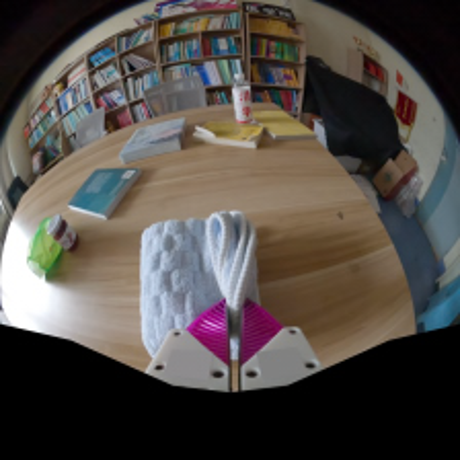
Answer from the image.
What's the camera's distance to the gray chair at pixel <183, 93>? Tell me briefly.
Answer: Roughly 1060 mm.
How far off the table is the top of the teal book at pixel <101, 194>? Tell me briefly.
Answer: Its top is 20 mm up.
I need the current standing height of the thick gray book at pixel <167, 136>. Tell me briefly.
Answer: It's 45 mm tall.
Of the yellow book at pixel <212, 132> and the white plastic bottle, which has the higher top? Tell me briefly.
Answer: It's the white plastic bottle.
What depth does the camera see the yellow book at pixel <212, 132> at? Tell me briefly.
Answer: That's 487 mm.
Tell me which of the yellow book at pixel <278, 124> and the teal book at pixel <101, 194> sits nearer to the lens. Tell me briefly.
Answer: Pretty sure it's the teal book.
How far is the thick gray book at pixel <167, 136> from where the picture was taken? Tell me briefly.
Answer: 482 mm from the camera.
